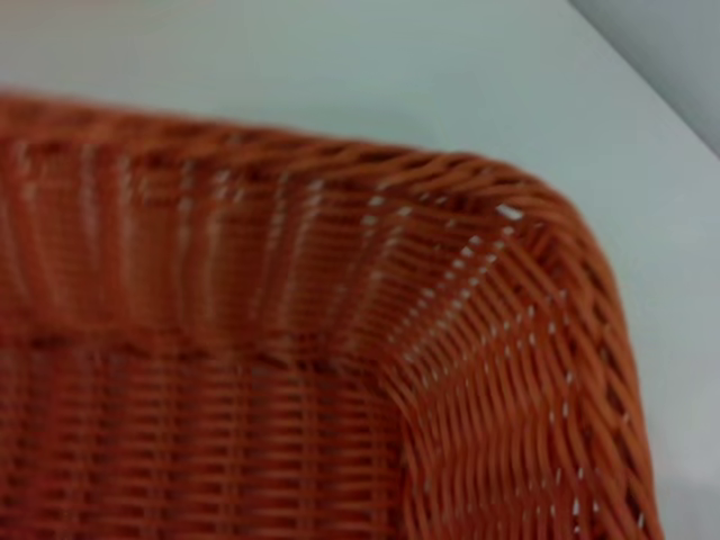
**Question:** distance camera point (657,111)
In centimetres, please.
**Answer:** 35.8 cm

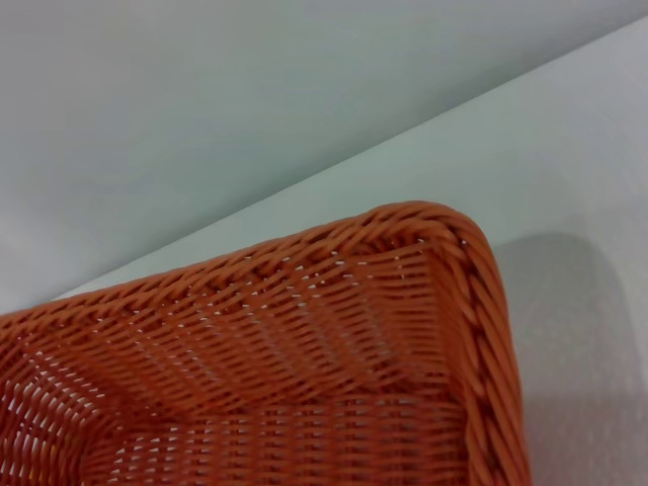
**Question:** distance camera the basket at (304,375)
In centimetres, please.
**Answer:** 33.4 cm

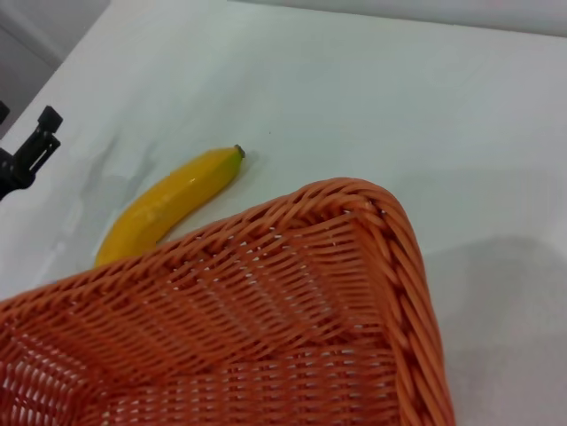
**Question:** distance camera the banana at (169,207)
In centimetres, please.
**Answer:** 48.3 cm

